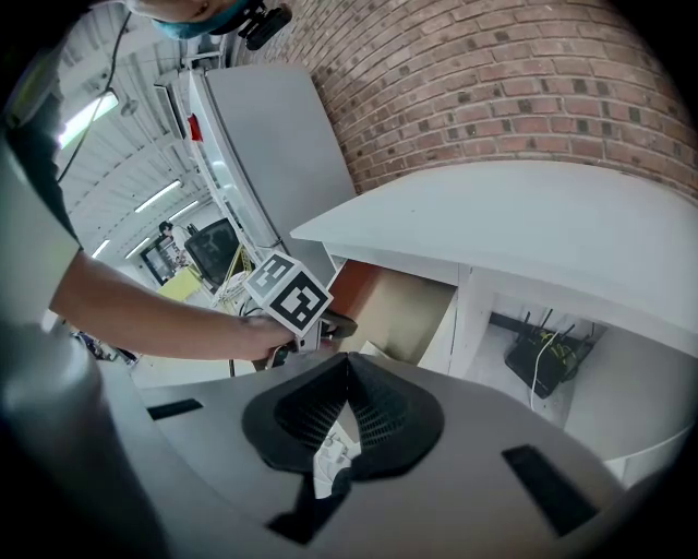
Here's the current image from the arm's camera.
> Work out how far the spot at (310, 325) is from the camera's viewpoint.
182 mm
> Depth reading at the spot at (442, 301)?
302 mm
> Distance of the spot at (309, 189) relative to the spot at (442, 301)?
710 mm
